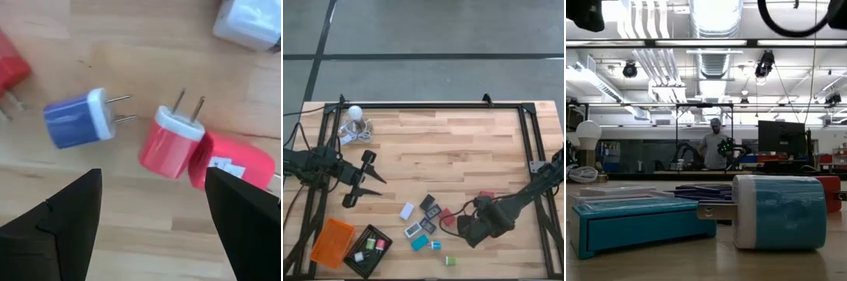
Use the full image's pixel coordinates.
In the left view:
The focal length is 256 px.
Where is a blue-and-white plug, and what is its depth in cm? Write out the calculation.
Position in the image: (77, 118)
Edges: (84, 94), (95, 141)
Size in the image = √((95 − 84)² + (141 − 94)²) = 48 px
Actual size ≈ 2.8 cm
Distance from the camera = focal length × actual size ÷ size in the image = 256 × 2.8 ÷ 48 = 14.9 cm
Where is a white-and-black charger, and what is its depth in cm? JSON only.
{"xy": [254, 20], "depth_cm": 12.4}
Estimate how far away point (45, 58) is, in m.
0.161
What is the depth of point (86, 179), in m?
0.094
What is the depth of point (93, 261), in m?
0.217
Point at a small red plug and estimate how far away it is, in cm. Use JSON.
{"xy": [171, 143], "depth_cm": 14.8}
